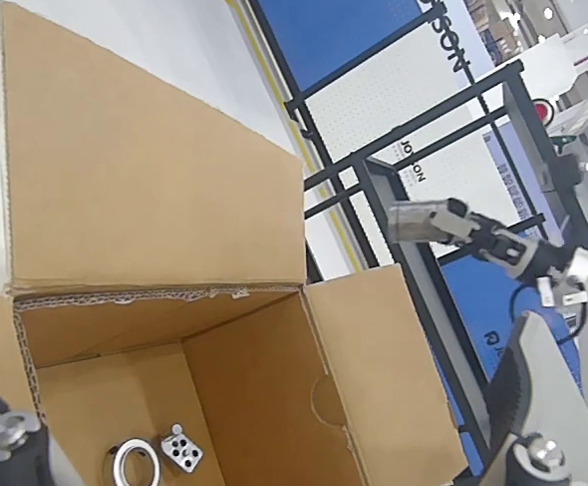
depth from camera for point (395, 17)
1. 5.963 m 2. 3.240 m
2
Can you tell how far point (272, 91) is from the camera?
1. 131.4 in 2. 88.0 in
1
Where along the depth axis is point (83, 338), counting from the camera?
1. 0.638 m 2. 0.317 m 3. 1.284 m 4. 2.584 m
2
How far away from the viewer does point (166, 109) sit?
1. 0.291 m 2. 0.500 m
1
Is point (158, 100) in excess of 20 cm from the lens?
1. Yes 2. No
1
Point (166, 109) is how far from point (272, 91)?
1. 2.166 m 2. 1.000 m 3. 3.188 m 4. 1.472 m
3
